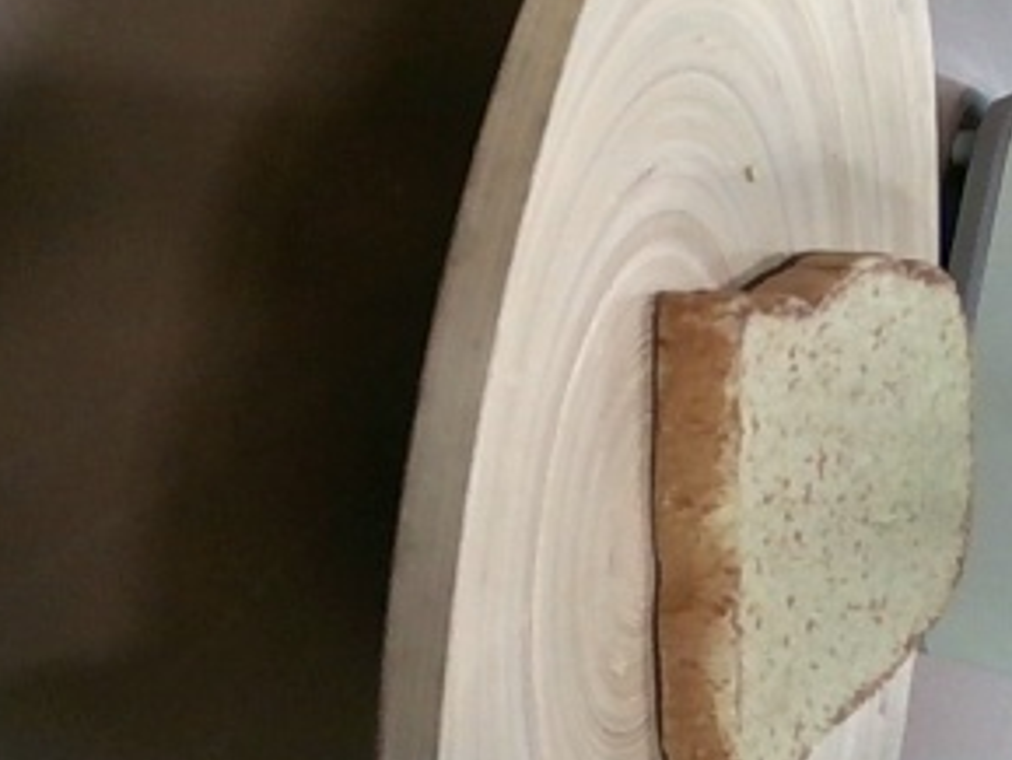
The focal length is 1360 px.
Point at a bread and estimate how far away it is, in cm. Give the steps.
Position in the image: (810, 429)
Opposite edges: (812, 257), (812, 751)
Size in pixels = 751 − 257 = 494 px
Actual size ≈ 10.3 cm
Distance = focal length × actual size ÷ size in pixels = 1360 × 10.3 ÷ 494 = 28.4 cm
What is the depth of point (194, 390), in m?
0.186
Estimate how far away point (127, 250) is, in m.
0.171
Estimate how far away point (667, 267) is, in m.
0.244
